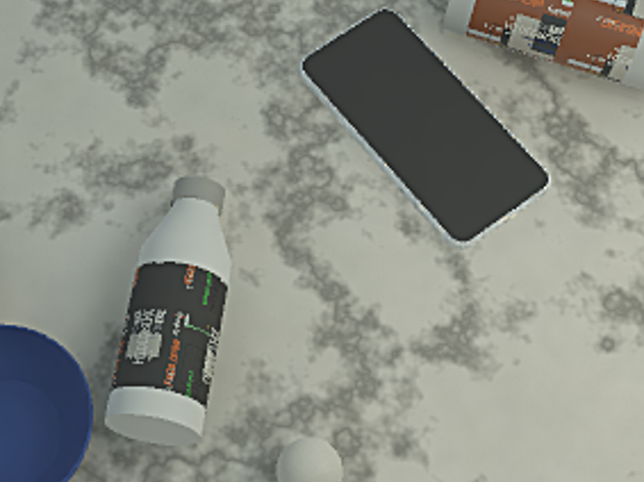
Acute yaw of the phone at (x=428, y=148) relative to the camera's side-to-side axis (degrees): 52 deg
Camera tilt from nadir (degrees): 25 deg
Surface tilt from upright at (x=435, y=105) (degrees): 90 deg
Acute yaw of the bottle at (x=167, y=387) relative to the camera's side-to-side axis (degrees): 82 deg
